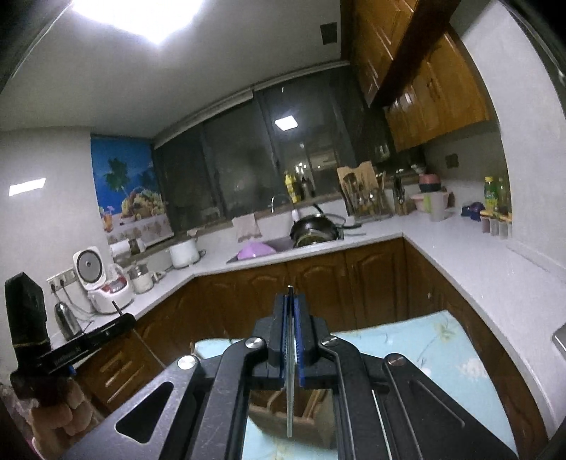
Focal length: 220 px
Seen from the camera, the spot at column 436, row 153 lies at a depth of 1.21 m.
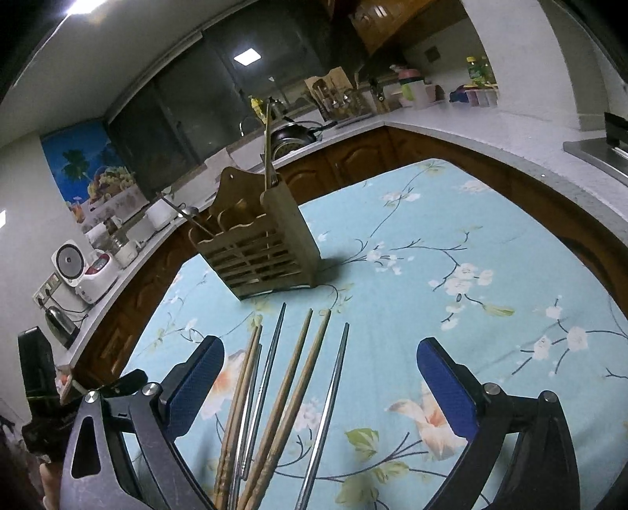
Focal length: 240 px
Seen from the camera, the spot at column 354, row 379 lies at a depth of 0.18 m.
